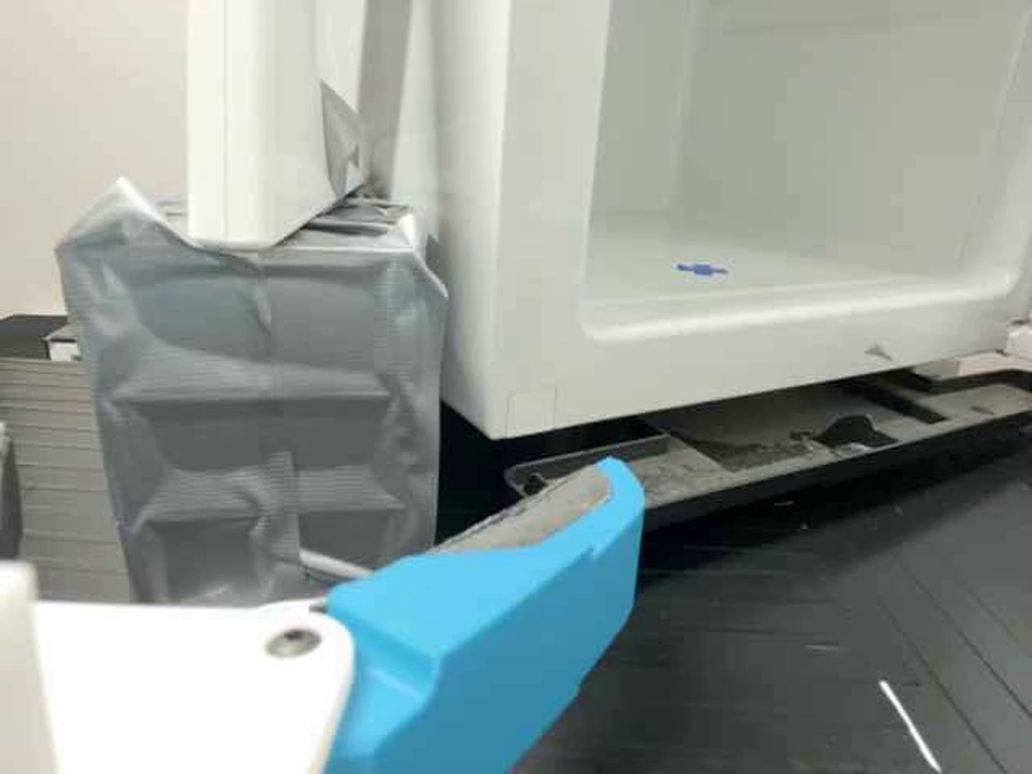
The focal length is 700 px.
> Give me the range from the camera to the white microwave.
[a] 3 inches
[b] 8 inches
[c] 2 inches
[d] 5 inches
b
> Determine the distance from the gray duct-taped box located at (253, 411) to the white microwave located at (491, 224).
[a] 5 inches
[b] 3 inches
b
